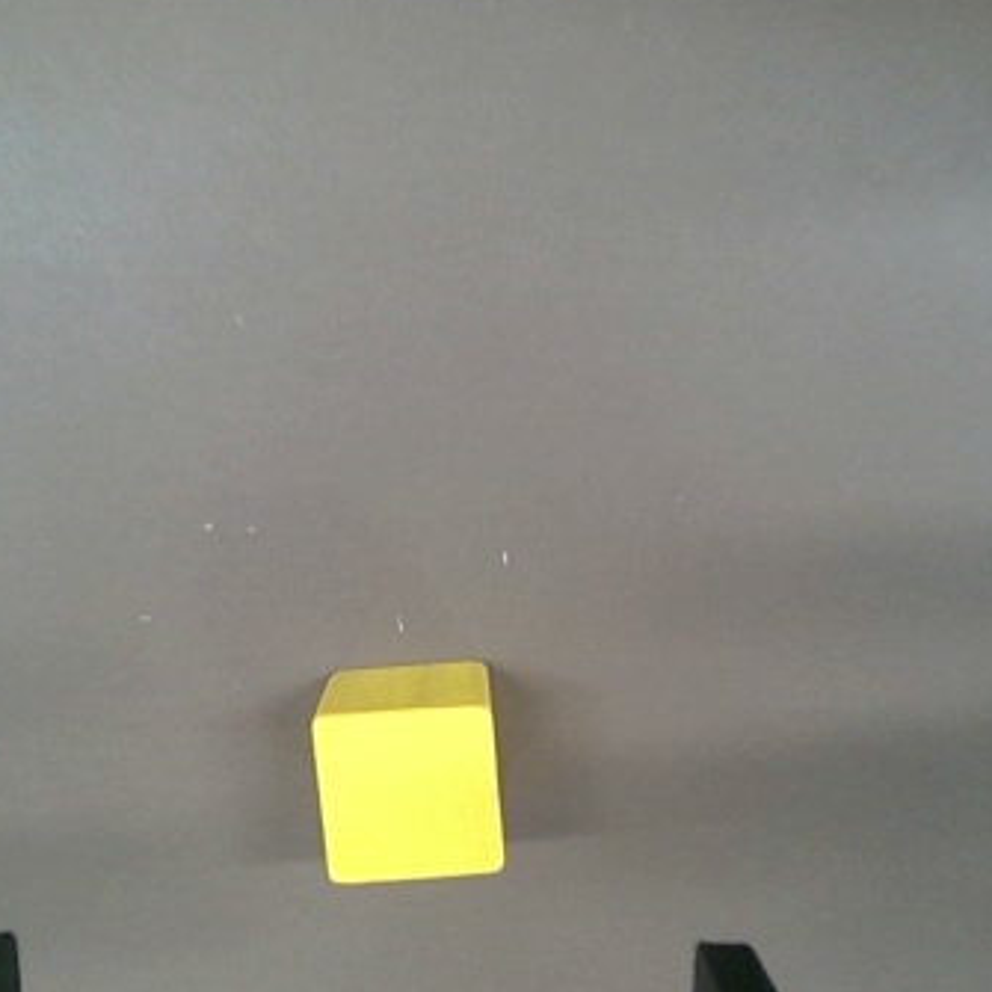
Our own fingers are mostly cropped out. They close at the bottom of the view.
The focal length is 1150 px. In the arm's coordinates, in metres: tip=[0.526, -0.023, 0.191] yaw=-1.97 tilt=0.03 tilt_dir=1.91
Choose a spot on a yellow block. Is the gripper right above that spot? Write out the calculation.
Yellow block: pixel (398, 732)
Spot straight below the gripper: (410, 692)
Gap right in the image ≈ -0.003 m
Gap up in the image ≈ -0.009 m
Image right, in the arm's axes = (cos(yaw), sin(yaw)) = (cos(-1.97), sin(-1.97)) = (-0.389, -0.921)
Image up, in the arm's axes = (-sin(yaw), cos(yaw)) = (0.921, -0.389)
Move = gap right · image right + gap up · image up = -0.003 · (-0.389, -0.921) + (-0.009) · (0.921, -0.389) = (-0.007, 0.006) m
Goal = tip + move = (0.526, -0.023) + (-0.007, 0.006) = (0.519, -0.017) m
Length of the move = √((-0.007)² + 0.006²) = 0.009 m
Lined up (within 0.02 m)? 0.009 < 0.02, so yes
